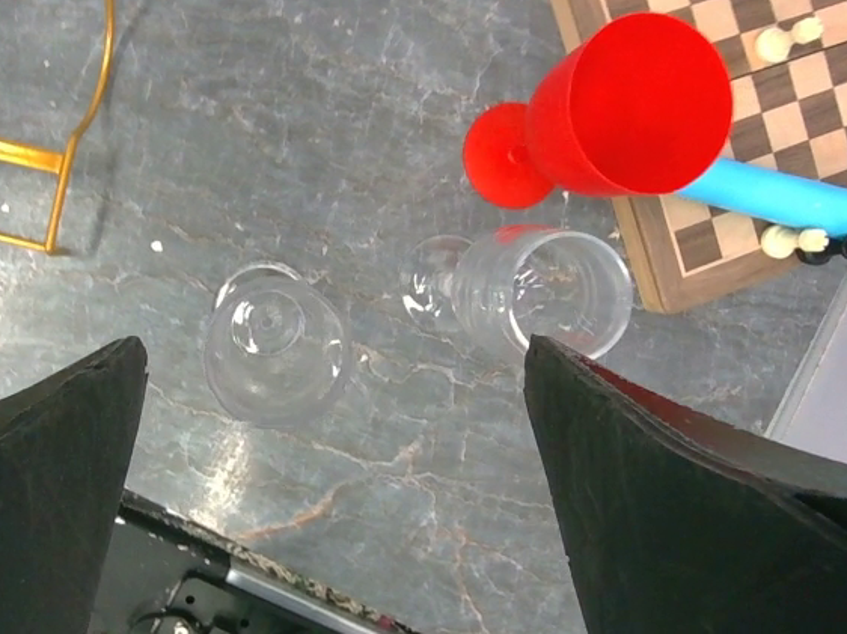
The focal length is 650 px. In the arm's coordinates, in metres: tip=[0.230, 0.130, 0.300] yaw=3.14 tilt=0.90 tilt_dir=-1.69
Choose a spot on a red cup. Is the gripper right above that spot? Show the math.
Red cup: pixel (620, 133)
Where the gripper would land: (277, 302)
Offset right in the image: about 0.178 m
Offset up in the image: about 0.093 m
Image right, in the arm's axes = (cos(yaw), sin(yaw)) = (cos(3.14), sin(3.14)) = (-1.000, 0.002)
Image up, in the arm's axes = (-sin(yaw), cos(yaw)) = (-0.002, -1.000)
Move = offset right * image right + offset up * image up = 0.178 * (-1.000, 0.002) + 0.093 * (-0.002, -1.000) = (-0.178, -0.093) m
Goal = tip + move = (0.230, 0.130) + (-0.178, -0.093) = (0.052, 0.037) m
Length of the move = sqrt((-0.178)^2 + (-0.093)^2) = 0.201 m
Lined up (within 0.02 m)? 0.201 >= 0.02, so no
